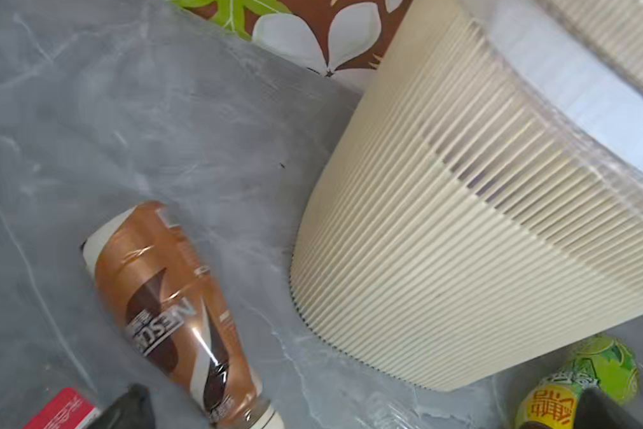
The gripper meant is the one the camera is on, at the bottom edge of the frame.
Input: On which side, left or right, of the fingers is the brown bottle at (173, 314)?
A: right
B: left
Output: B
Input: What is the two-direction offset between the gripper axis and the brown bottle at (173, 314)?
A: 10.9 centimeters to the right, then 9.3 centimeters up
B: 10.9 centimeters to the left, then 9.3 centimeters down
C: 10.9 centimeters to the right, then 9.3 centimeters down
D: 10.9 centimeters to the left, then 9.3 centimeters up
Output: B
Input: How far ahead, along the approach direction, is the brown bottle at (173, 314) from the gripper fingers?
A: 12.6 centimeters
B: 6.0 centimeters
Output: A
